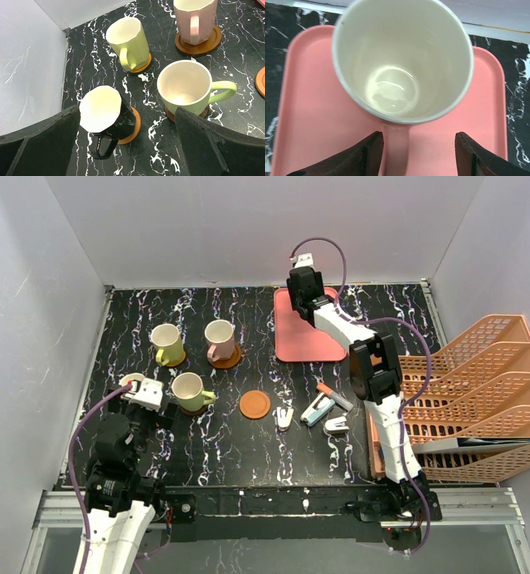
Operator: Need to know: does aligning with the pink tray at <319, 138> require a leftward move of the jaws?
A. Yes
B. No
Robot: A
Operator: From the wrist camera view, is the pink cup at <402, 59> on the gripper's left side?
A. No
B. Yes
Robot: B
Operator: How far ahead of the fingertips, in the direction they point, is the pink cup at <402, 59>?
A. 4 cm
B. 7 cm
Robot: B
Operator: Robot self-check: advance 5 cm in gripper direction; still short of the pink tray at <319, 138>?
A. Yes
B. No
Robot: B
